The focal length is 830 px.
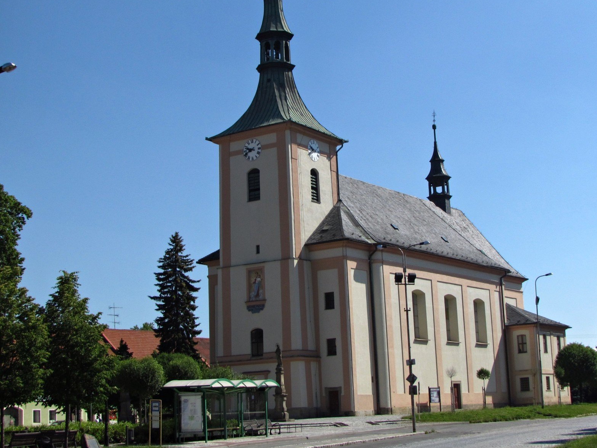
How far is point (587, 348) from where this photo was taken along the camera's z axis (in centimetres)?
5792

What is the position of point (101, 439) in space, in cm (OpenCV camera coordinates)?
(-763, 835, 3300)

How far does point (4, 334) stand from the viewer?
26859 millimetres

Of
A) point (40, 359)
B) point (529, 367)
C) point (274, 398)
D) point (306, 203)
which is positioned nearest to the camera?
point (40, 359)

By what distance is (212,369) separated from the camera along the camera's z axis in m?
39.0

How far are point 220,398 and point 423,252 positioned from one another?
2238 cm

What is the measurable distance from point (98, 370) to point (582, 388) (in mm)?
50684

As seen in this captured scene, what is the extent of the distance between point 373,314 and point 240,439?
17309 mm

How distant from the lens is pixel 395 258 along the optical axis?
157 feet

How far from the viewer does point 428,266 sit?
5127cm

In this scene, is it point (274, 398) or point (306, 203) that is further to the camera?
point (306, 203)

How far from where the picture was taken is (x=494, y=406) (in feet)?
183

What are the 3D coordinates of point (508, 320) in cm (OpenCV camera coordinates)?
(1523, 702, 6006)

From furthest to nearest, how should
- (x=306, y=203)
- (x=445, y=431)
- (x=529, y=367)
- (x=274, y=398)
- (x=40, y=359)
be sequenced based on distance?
(x=529, y=367) → (x=306, y=203) → (x=274, y=398) → (x=445, y=431) → (x=40, y=359)

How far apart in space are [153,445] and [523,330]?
3717 centimetres

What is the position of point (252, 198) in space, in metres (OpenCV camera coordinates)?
(-2.60, -1.45, 46.91)

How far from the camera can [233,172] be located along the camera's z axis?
157ft

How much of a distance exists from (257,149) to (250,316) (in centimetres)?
933

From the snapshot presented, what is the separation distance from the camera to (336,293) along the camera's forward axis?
44.7 meters

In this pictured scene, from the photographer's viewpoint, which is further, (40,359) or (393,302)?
(393,302)

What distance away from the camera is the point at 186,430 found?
2913 centimetres

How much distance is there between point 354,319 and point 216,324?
8.31m

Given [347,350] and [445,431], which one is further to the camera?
[347,350]
